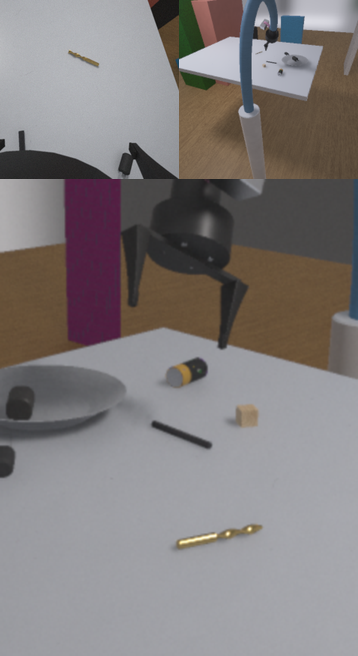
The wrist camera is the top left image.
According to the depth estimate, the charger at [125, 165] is 26.9 cm from the camera.
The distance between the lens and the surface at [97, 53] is 34.4 cm.
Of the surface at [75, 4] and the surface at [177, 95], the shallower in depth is the surface at [75, 4].
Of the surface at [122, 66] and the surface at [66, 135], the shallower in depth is the surface at [66, 135].
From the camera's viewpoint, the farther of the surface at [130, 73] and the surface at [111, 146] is the surface at [130, 73].
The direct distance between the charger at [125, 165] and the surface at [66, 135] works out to 12.5 cm.
